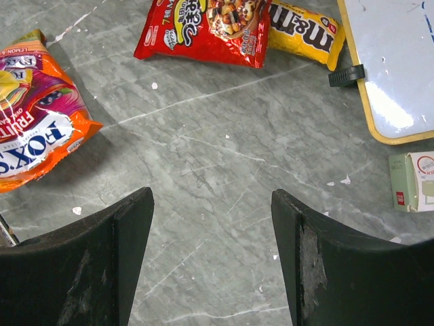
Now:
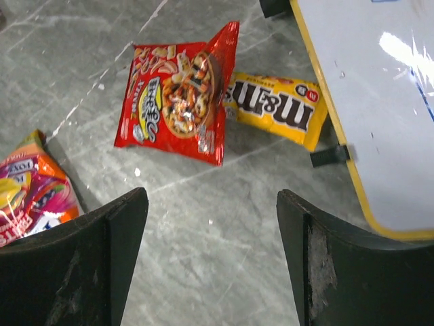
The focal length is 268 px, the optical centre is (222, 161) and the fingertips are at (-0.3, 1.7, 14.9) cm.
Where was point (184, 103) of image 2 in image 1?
[231, 6]
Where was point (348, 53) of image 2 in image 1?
out of view
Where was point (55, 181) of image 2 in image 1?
[61, 84]
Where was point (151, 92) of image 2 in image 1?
out of view
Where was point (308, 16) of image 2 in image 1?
out of view
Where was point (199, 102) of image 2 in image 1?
[246, 7]
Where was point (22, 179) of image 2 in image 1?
[21, 76]
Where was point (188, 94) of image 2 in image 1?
out of view
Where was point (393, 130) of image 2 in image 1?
[401, 54]
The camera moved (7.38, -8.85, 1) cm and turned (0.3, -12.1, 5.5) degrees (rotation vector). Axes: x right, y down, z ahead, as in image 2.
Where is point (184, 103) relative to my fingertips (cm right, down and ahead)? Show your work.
In image 1: (231, 6)
Lens distortion: small
Corrected for the turn = (231, 6) rotated by (-0.3, 12.1, -5.5) degrees = (273, 1)
Disparity in y = 1 - 103 = -102 px
Pixels from centre = 1 - 161 = -160 px
Depth = (focal length * move down - pixels from centre * move ahead) / disparity = (268 * (-8.85) - (-160) * 1) / (-102) = (-2371.8 - (-160)) / (-102) = -2211.8 / (-102) = 21.7 cm
Right of the camera = (x - centre x) * depth / focal length = (184 - 222) * 21.7 / 268 = -3.1 cm
Down from the camera = (y - centre y) * depth / focal length = (103 - 161) * 21.7 / 268 = -4.7 cm
From the fingertips = (right, down, depth) - fingertips = (-3.1, -4.7, 21.7) - (-0.3, 1.7, 14.9) = (-2.8, -6.4, 6.8) cm
If I closed now, would that point be between the fingertips? no
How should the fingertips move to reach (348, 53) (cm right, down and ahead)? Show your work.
In image 1: out of view, so can't triangulate
Estimated depth ~ 20.1 cm
Right of the camera = (x - centre x) * depth / focal length = (348 - 222) * 20.1 / 268 = 9.5 cm
Down from the camera = (y - centre y) * depth / focal length = (53 - 161) * 20.1 / 268 = -8.1 cm
From the fingertips = (right, down, depth) - fingertips = (9.5, -8.1, 20.1) - (-0.3, 1.7, 14.9) = (9.8, -9.8, 5.2) cm
If I closed now, would that point be between the fingertips? no
